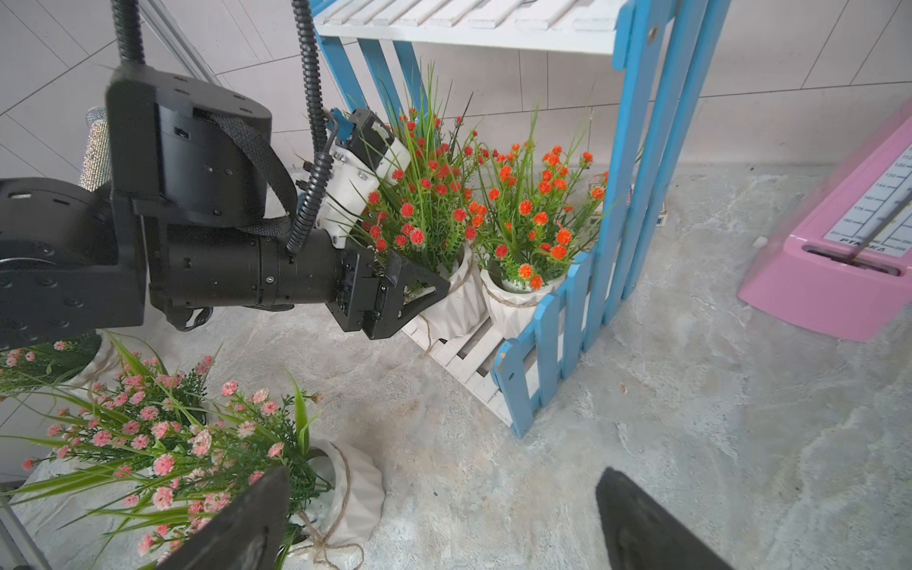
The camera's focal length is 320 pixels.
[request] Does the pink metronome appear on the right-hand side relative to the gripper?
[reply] Yes
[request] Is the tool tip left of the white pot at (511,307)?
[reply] Yes
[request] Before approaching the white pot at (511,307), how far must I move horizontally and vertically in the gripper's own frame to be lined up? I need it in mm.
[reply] Right: 63 millimeters and down: 58 millimeters
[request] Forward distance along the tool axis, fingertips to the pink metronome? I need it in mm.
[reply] Roughly 193 millimeters
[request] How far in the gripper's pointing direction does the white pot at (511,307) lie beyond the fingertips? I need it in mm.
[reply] Roughly 211 millimeters
